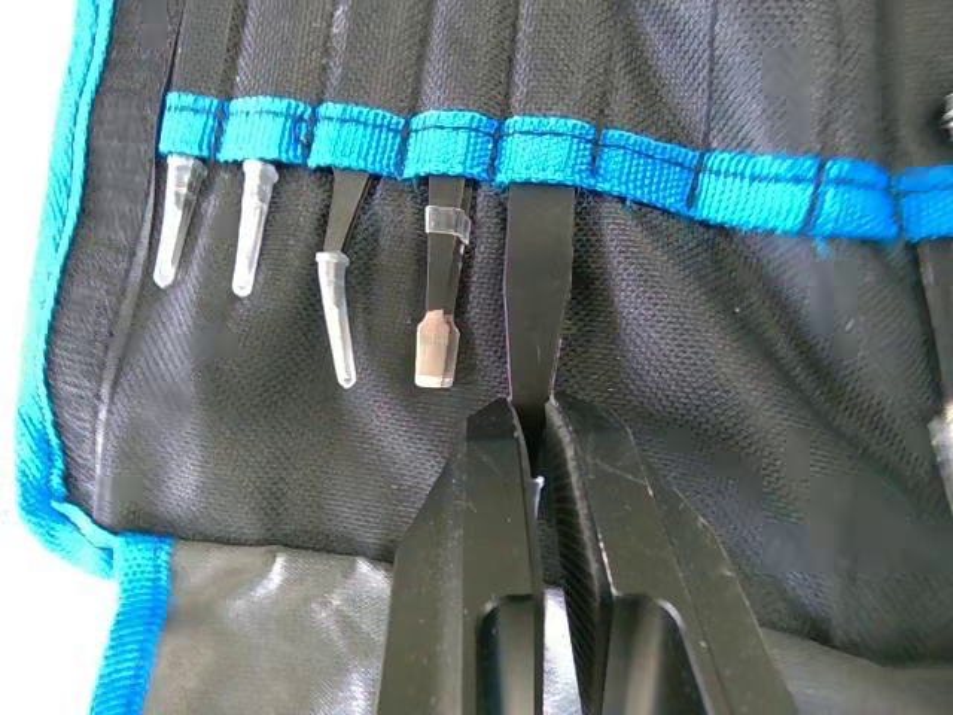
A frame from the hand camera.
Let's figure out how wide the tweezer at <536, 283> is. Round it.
1 cm
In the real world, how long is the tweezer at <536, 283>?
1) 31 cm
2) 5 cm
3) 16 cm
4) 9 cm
2
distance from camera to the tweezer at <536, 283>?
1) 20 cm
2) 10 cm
2
